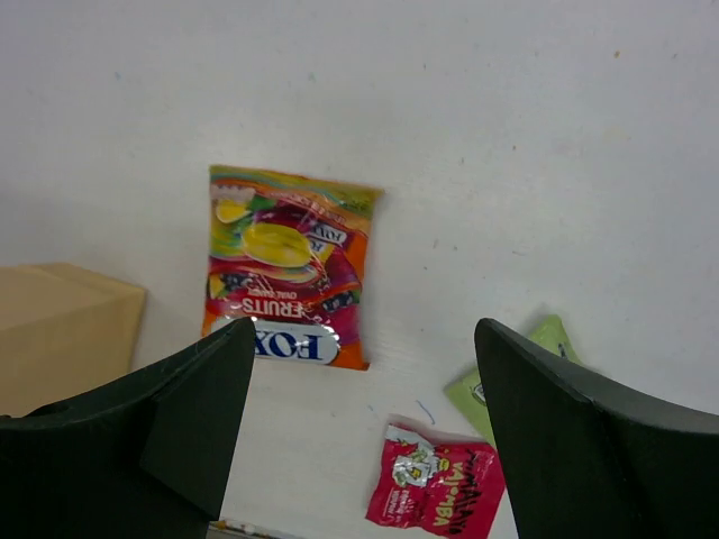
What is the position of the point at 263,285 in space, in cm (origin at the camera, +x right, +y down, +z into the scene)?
(-7.5, 0.7, 31.4)

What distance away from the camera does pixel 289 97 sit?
0.339 m

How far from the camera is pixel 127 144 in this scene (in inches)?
13.91

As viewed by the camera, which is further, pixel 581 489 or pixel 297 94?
pixel 297 94

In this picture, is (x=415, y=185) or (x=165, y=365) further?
(x=415, y=185)

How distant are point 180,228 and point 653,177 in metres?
0.364

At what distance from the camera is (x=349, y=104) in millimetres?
335

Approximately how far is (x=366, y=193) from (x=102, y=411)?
0.266 m

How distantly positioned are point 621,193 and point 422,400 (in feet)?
0.709

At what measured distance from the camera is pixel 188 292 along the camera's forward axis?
1.183 feet

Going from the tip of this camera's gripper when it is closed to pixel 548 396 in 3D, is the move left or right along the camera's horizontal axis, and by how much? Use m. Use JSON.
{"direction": "right", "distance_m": 0.038}

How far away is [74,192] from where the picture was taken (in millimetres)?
361

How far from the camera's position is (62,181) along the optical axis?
1.185 feet

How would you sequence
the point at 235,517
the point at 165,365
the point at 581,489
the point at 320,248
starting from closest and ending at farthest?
the point at 581,489 → the point at 165,365 → the point at 320,248 → the point at 235,517

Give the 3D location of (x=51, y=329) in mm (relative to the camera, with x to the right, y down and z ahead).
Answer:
(-200, 33, 276)

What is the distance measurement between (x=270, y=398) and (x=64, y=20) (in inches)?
13.55

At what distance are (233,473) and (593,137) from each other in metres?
0.392

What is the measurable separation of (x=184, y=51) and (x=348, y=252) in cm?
20.6

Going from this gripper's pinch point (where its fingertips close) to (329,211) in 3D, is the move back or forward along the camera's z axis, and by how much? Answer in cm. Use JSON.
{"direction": "forward", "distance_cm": 16.7}

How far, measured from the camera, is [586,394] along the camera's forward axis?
0.272 ft

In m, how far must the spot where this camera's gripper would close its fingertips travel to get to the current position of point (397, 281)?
0.196

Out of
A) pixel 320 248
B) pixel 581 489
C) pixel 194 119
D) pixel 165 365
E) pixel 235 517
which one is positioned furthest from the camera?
pixel 235 517

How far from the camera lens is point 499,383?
0.124 m

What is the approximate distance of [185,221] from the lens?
1.165 ft

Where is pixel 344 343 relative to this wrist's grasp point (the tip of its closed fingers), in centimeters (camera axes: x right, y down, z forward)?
(-1.6, 3.0, 16.9)

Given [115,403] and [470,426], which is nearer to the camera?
[115,403]

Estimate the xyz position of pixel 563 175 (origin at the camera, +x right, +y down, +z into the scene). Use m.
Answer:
(0.144, -0.075, 0.325)
